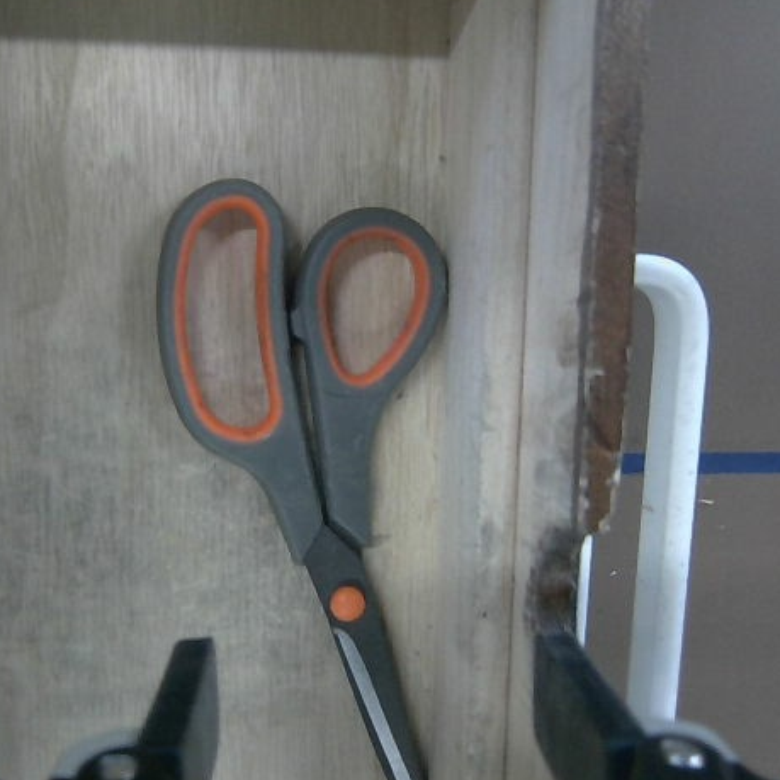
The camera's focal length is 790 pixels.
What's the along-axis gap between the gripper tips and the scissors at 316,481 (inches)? 2.3 in.
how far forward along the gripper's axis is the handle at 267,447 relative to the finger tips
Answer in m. 0.053 m.
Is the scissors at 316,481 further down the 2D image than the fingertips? No.
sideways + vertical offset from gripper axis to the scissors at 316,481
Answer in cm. Left 1.2 cm, up 2.7 cm.
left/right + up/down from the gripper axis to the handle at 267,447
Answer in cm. Left 2.5 cm, up 3.7 cm.
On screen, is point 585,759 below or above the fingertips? Below.
